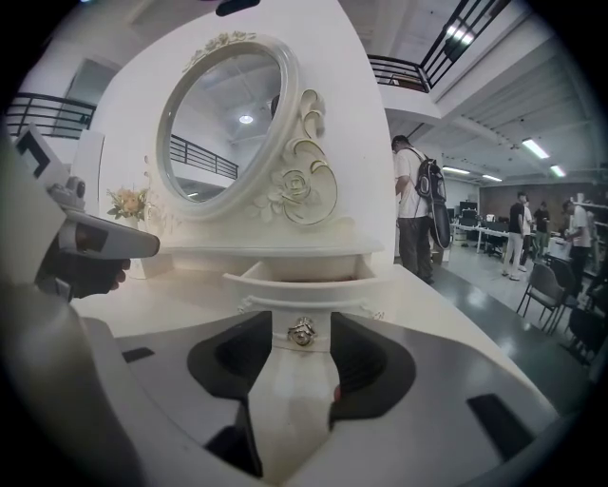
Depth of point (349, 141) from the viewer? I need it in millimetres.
286 mm.
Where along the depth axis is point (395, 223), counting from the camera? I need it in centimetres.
31.4 cm.
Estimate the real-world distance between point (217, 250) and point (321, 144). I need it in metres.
0.312 m.
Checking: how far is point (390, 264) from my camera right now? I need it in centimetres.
33.1 cm.
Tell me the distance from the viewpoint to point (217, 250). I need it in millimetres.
200 mm.
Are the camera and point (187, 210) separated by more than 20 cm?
Yes.
